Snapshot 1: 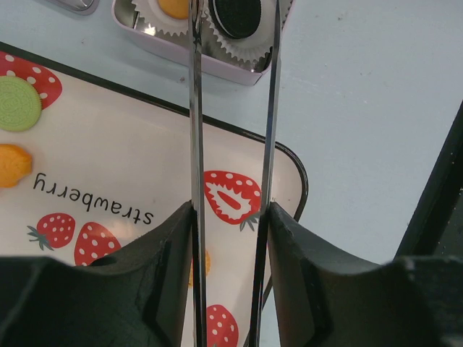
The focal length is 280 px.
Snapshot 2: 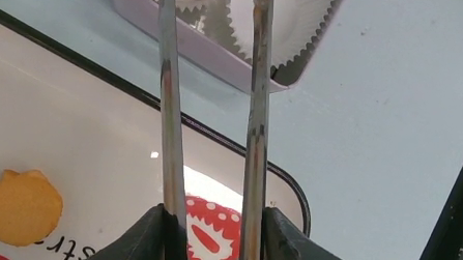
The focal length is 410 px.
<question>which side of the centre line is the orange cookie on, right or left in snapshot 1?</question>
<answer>left</answer>
